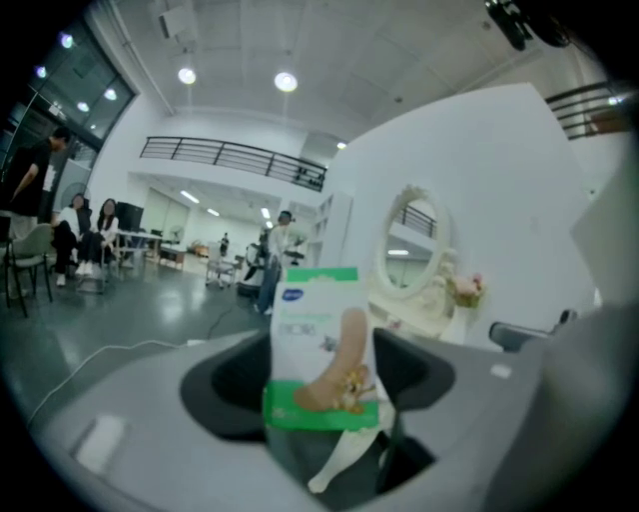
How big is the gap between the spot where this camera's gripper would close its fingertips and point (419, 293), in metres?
0.725

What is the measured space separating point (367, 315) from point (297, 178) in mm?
4188

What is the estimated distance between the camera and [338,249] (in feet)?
5.785

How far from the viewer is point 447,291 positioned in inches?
18.87

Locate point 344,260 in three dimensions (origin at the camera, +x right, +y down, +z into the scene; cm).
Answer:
(27.2, 5.3, 163.7)

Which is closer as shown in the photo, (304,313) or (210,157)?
(304,313)

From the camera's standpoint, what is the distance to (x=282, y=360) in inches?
3.36

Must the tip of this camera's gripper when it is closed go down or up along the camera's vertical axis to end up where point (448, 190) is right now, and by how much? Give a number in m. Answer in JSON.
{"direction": "up", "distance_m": 0.398}

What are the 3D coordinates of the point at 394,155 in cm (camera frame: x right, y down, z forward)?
(67.4, -90.6, 113.0)

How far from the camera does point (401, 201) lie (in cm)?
89.6

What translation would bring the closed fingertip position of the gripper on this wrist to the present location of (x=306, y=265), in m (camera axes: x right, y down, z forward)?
(-0.247, 0.112, 2.409)

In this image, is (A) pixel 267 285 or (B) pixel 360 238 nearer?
(B) pixel 360 238

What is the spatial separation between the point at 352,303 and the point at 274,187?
3.911 metres

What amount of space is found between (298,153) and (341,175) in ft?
6.967

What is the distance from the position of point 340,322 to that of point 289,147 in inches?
187.94

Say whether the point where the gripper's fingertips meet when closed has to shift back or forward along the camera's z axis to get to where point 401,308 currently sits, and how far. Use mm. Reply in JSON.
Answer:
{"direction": "forward", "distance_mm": 587}

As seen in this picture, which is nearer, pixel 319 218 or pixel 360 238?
pixel 360 238

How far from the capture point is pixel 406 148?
3.228 ft

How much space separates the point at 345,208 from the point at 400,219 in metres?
0.926

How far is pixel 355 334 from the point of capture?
0.282 ft

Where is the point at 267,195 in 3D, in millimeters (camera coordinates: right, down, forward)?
(-1321, -1499, 3481)

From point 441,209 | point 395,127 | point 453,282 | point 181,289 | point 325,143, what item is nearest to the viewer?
point 453,282

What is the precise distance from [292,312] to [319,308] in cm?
1.9

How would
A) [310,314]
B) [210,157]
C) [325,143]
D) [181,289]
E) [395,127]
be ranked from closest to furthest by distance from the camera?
[310,314] < [395,127] < [181,289] < [210,157] < [325,143]

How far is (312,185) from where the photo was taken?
3.829m

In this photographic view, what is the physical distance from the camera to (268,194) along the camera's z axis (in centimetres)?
343.4

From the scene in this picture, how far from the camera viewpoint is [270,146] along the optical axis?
11.354 ft
